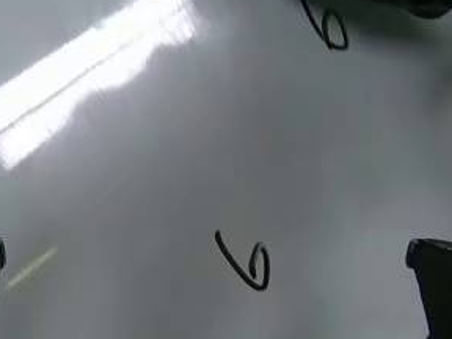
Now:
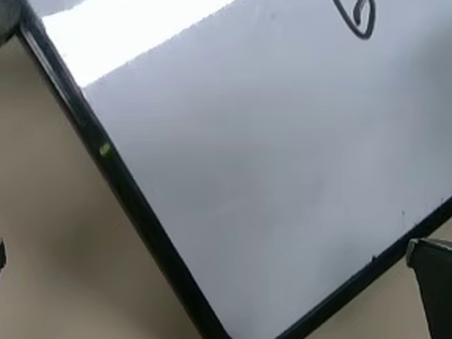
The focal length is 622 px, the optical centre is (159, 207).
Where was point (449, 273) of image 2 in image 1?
on the gripper
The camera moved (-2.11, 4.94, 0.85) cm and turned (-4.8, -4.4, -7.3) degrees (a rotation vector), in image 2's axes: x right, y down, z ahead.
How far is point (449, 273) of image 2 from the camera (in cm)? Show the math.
Match in image 1: it moves with the camera, so can't triangulate
Depth by eye ≈ 9.3 cm
